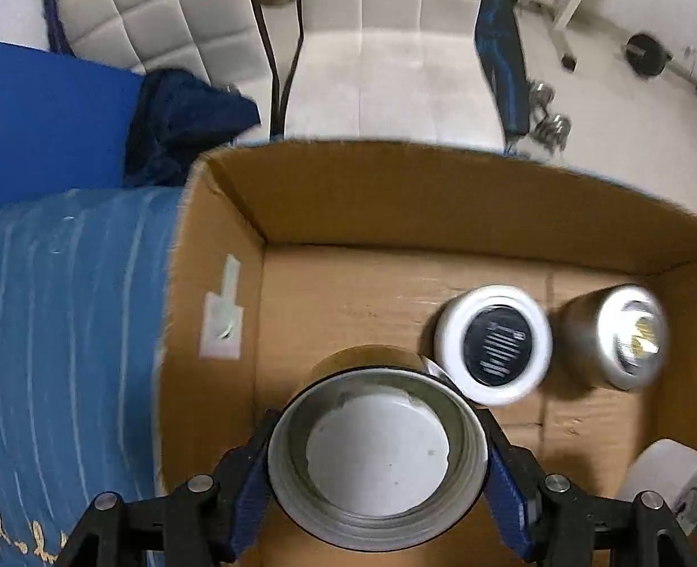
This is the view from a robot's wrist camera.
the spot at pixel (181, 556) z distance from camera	46 millimeters
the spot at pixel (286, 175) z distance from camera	145 millimeters
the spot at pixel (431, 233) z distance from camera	194 millimeters
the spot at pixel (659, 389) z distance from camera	187 millimeters
